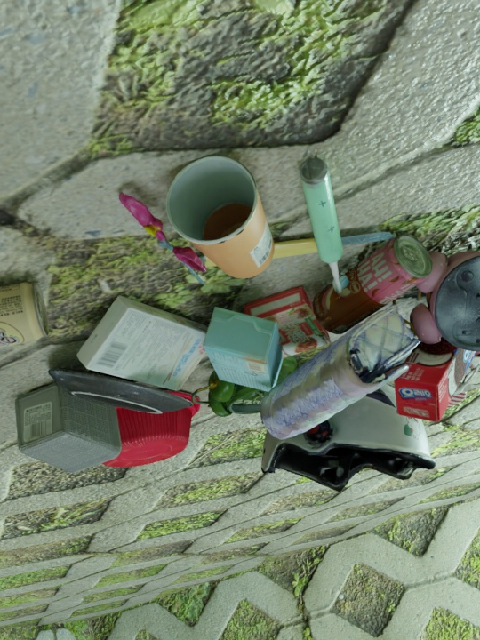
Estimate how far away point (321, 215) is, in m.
0.799
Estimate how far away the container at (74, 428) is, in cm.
107.3
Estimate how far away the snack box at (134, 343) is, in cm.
93.0
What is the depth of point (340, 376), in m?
0.922
